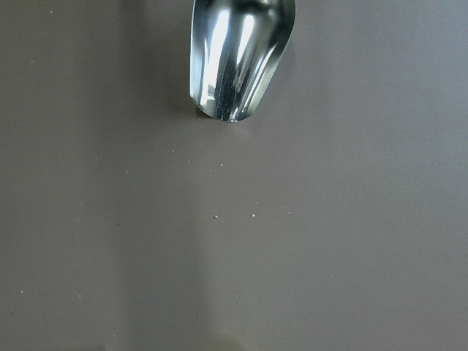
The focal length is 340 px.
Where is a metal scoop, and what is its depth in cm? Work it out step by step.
Location: (239, 36)
Edge pixels: (191, 58), (279, 61)
Apparent size = √((279 - 191)² + (61 - 58)²) = 88 px
Actual size ≈ 8.6 cm
Depth = focal length · actual size / apparent size = 340 · 8.6 / 88 = 33.2 cm
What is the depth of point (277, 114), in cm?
35.2
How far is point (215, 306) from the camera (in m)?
0.358
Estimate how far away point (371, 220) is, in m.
0.350
